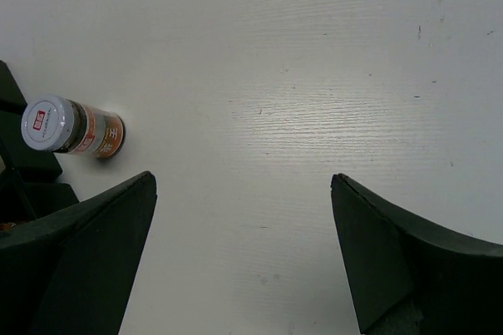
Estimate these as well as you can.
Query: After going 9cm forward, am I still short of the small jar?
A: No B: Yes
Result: B
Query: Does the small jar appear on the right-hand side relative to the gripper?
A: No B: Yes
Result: A
